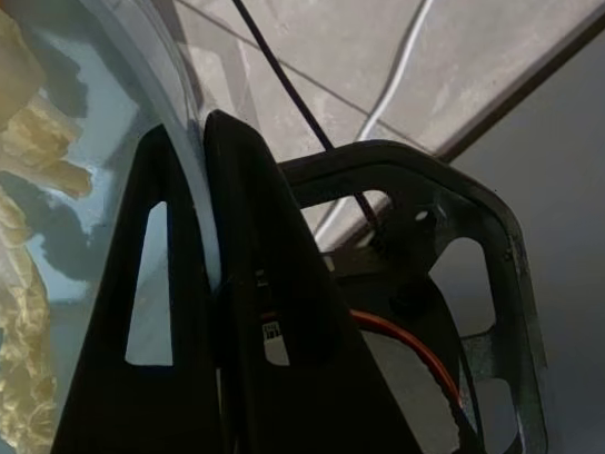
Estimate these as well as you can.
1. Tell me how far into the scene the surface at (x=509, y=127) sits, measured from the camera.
Around 81.3 cm.
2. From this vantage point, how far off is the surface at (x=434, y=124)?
That's 83.8 cm.
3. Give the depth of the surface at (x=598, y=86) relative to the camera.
About 75.0 cm.
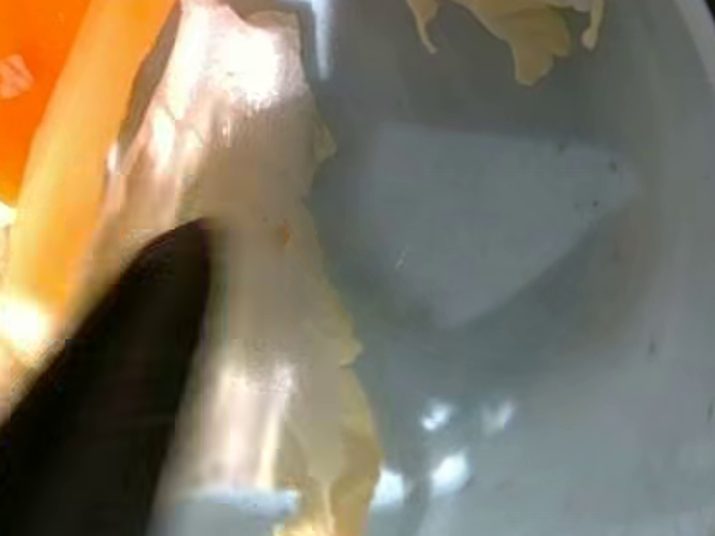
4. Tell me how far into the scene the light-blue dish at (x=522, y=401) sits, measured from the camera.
Around 12.8 cm.
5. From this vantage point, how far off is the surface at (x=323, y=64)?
That's 11.6 cm.
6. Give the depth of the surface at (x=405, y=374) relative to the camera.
About 12.7 cm.
